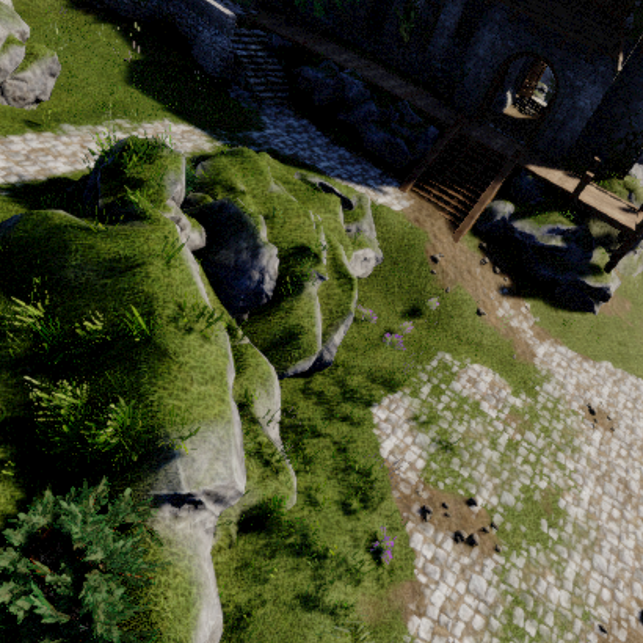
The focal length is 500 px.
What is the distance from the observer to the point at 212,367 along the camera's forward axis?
9419 mm

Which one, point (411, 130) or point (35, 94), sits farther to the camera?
point (411, 130)

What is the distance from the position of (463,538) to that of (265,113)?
61.1 feet

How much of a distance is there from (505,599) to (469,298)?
420 inches

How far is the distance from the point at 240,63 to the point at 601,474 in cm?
2183

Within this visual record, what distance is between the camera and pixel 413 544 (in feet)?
37.7

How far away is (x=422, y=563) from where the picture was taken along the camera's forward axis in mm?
11224

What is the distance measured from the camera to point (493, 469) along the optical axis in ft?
45.3

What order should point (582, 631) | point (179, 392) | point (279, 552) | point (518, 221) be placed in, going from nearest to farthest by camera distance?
point (179, 392), point (279, 552), point (582, 631), point (518, 221)

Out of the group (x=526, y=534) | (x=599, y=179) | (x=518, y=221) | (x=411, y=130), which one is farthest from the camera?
(x=599, y=179)

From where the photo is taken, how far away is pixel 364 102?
22515mm

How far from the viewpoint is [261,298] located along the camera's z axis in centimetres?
1340

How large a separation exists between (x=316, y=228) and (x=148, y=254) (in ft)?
21.1

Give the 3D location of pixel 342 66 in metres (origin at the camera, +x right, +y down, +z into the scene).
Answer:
(1.09, -11.95, 23.87)

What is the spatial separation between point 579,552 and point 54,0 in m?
28.4

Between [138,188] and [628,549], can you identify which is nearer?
[138,188]

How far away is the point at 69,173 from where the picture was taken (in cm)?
1411

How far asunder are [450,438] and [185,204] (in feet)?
32.8

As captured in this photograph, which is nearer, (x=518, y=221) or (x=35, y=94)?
(x=35, y=94)

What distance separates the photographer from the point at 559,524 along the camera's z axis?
42.7 feet

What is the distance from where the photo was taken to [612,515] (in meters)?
13.8

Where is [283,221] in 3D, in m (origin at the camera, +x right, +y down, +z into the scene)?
(-1.09, -2.96, 15.27)

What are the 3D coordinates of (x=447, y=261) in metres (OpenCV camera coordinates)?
(4.94, -2.32, 19.09)
